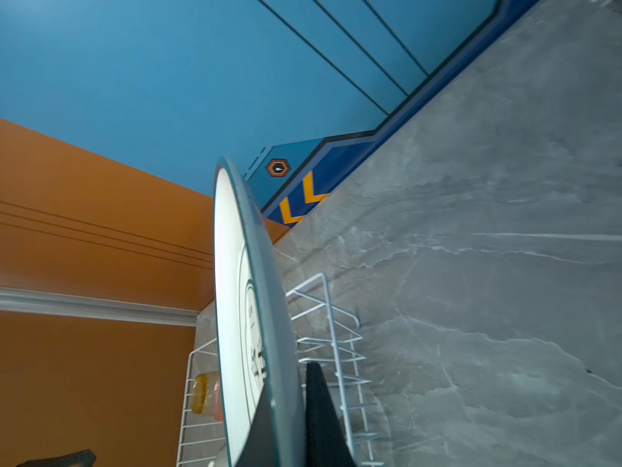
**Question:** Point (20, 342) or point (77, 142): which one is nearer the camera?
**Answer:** Point (77, 142).

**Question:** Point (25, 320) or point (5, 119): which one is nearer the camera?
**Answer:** Point (5, 119).

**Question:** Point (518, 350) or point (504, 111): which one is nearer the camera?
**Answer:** Point (518, 350).

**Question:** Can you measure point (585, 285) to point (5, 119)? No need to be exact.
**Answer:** 0.70 m.

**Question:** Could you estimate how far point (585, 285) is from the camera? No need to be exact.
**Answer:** 0.23 m.

